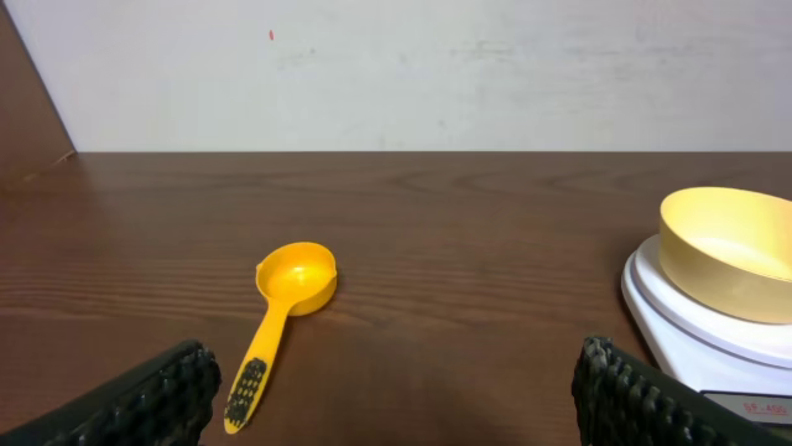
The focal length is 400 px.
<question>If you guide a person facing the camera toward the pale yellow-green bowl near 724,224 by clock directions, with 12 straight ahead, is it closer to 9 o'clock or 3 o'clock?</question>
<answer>9 o'clock</answer>
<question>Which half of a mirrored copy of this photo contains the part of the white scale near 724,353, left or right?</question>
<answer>left</answer>
